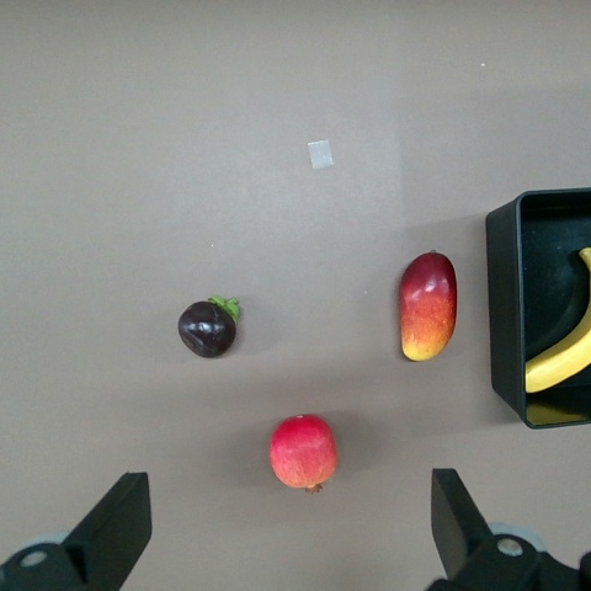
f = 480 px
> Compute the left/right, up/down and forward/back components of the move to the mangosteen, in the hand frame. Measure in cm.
11.0 cm to the left, 0.5 cm up and 33.4 cm forward
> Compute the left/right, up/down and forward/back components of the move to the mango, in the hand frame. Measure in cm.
12.3 cm to the right, 2.6 cm up and 35.3 cm forward
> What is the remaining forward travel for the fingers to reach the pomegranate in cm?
32.9 cm
